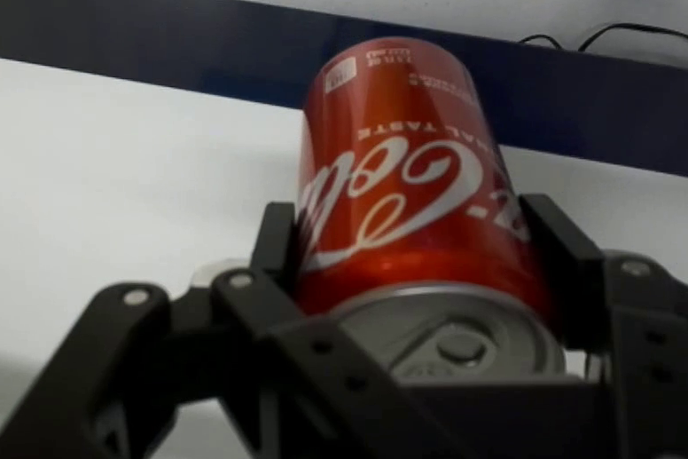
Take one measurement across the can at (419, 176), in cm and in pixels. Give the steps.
True size ≈ 5.1 cm
Edges: (300, 174), (509, 179)
Apparent size = √((509 - 300)² + (179 - 174)²) = 209 px
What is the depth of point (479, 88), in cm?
25.1
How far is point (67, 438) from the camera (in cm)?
8.4
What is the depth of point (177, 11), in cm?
28.5
